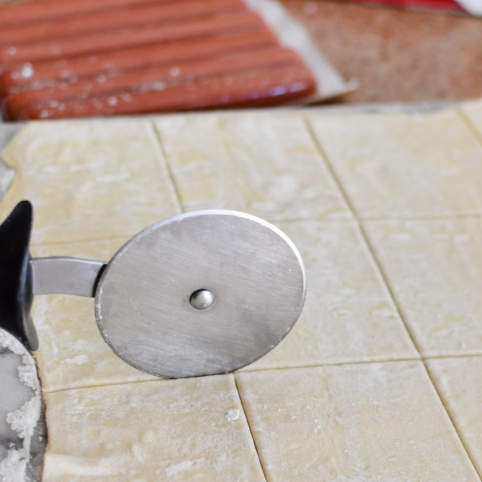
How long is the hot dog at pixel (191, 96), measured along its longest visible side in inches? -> 6.3 inches
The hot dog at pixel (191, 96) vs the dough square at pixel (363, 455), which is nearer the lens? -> The dough square
